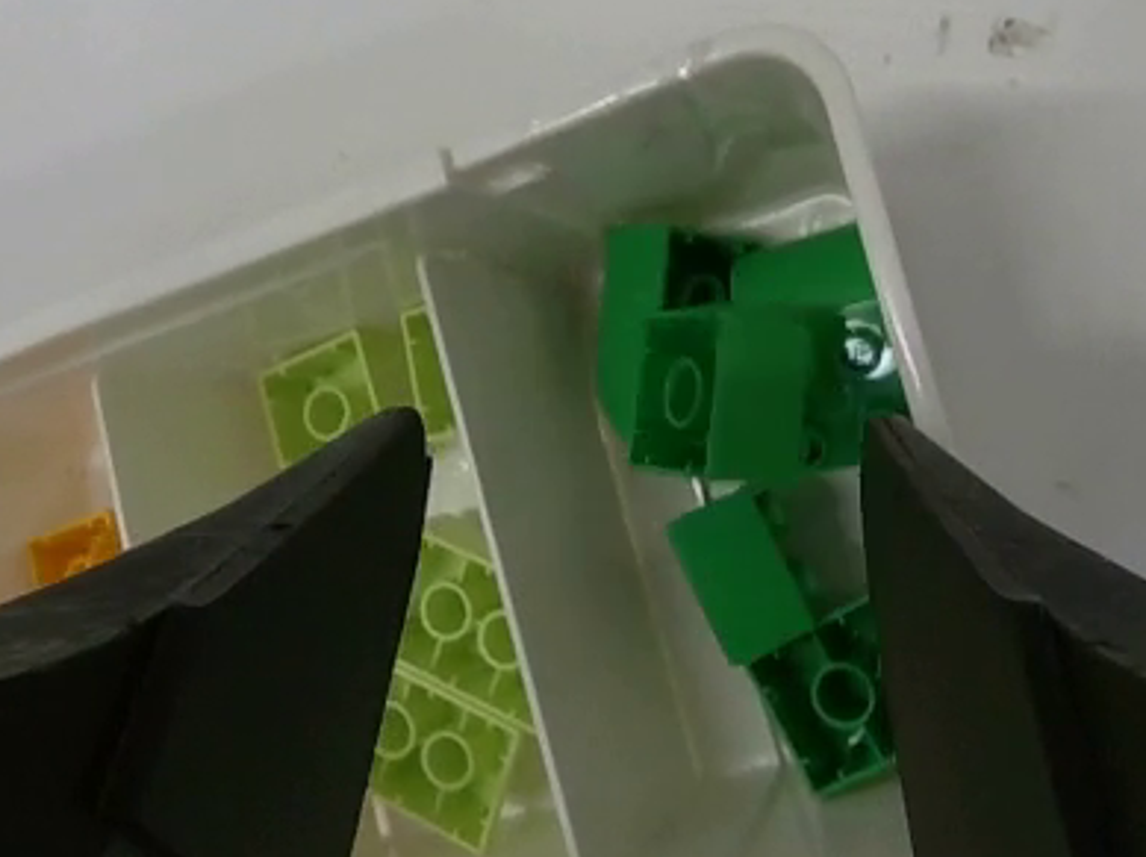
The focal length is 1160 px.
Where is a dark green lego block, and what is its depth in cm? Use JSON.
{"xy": [726, 549], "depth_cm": 23.7}
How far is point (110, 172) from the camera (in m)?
0.343
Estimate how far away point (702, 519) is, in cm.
24.0
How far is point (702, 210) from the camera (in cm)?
25.9
